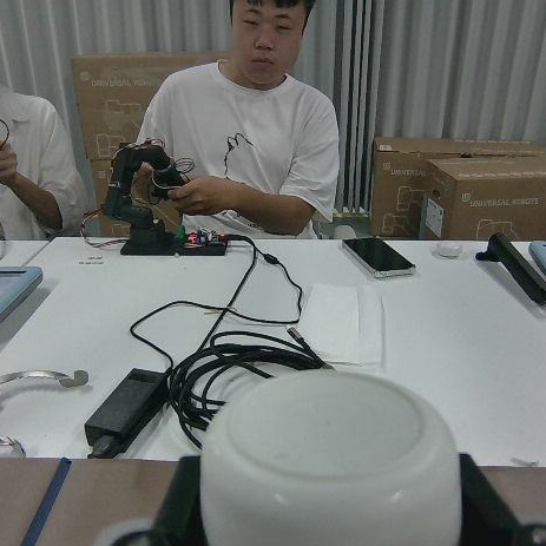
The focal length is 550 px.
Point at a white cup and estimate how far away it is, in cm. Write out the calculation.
Pixel: (331, 466)
Opposite edges: (202, 468), (458, 468)
Size in the image = 458 - 202 = 256 px
Physical size ~ 5.5 cm
Depth = focal length * physical size / size in the image = 550 * 5.5 / 256 = 11.8 cm
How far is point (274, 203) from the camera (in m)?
1.339
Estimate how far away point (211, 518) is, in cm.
11.5
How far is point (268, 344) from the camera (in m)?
0.759
